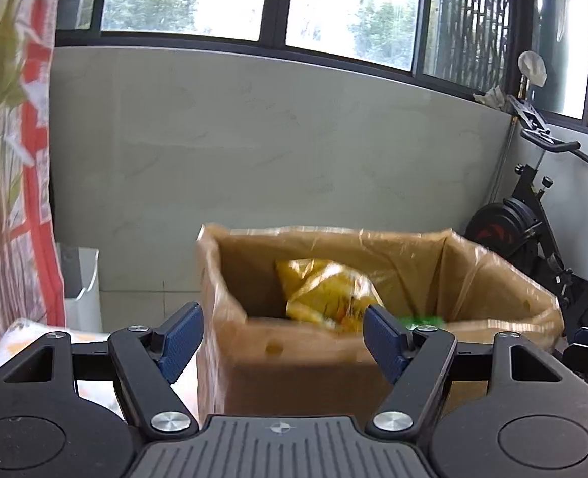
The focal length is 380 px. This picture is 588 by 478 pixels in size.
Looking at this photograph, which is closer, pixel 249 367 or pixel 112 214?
pixel 249 367

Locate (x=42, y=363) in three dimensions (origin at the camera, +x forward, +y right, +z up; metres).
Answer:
(0.078, -0.064, -0.033)

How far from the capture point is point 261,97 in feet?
4.415

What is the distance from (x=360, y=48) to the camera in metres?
1.532

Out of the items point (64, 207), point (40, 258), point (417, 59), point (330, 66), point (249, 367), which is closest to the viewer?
point (249, 367)

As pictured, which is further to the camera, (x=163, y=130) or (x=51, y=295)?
(x=163, y=130)

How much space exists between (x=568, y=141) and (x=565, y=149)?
1.577 feet

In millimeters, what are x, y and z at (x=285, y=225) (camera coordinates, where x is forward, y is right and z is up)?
(1581, -35, 57)

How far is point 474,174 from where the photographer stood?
1.809 m

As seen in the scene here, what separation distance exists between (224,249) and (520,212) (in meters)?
1.565

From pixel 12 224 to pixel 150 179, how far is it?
2.792ft

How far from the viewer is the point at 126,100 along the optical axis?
1187 millimetres

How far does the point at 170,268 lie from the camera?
4.855ft

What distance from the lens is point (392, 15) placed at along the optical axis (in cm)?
151.2

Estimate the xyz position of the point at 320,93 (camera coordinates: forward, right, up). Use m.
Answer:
(1.414, 0.110, 0.573)

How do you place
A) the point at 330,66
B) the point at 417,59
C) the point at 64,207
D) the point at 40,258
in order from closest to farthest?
the point at 40,258, the point at 64,207, the point at 330,66, the point at 417,59

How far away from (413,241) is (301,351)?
0.264 metres

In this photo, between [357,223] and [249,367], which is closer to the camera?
[249,367]

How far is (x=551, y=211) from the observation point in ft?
5.146

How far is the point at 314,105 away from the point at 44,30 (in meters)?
1.088

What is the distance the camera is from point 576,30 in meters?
1.390

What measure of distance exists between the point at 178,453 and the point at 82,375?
0.165ft

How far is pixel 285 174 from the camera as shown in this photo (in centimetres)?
149.4
